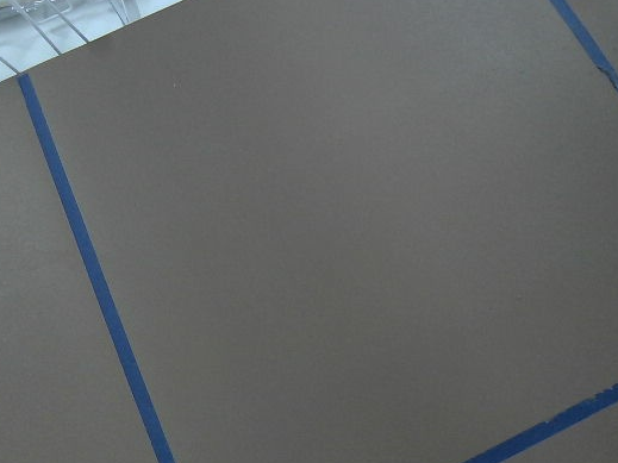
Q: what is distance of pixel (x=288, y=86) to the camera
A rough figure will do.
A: It's roughly 42 centimetres from the lens.
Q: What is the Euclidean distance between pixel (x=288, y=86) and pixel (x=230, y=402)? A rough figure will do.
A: It comes to 24 centimetres.
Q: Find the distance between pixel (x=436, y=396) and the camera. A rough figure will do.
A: The depth is 37 centimetres.
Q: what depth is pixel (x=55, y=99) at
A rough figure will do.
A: 43 centimetres from the camera.
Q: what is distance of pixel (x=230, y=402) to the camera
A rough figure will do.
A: About 38 centimetres from the camera.
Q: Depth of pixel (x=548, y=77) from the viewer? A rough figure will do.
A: About 41 centimetres.
